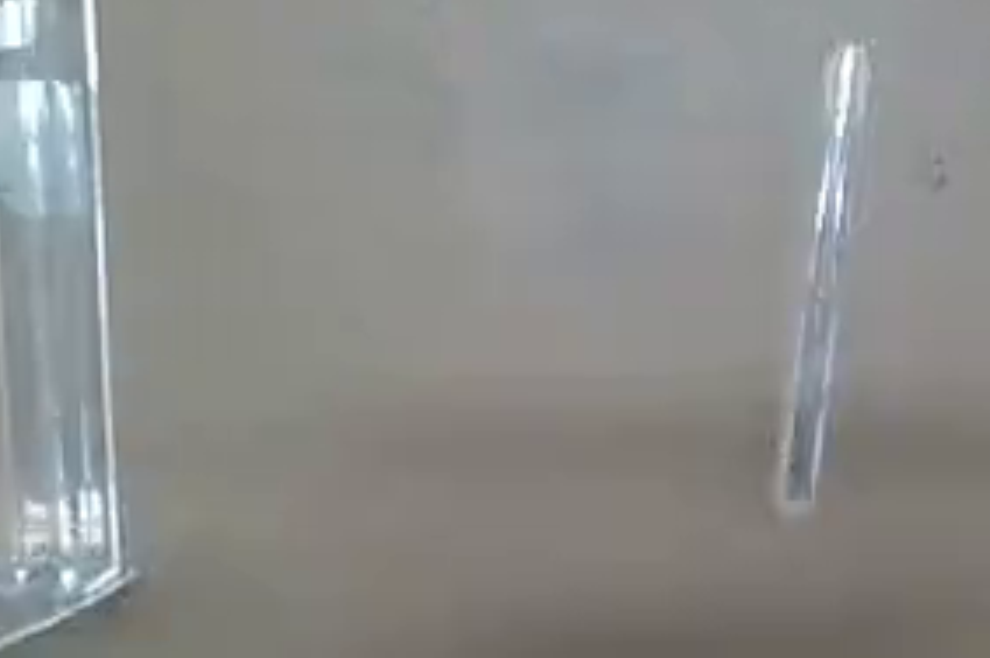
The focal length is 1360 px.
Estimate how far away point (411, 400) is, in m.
0.515
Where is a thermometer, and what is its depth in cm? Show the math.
Pixel: (816, 278)
Edges: (793, 516), (854, 44)
Size in the image = sqrt((854 - 793)^2 + (516 - 44)^2) = 476 px
Physical size ≈ 17.7 cm
Depth = focal length * physical size / size in the image = 1360 * 17.7 / 476 = 50.6 cm
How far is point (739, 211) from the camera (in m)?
0.502
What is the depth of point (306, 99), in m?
0.492
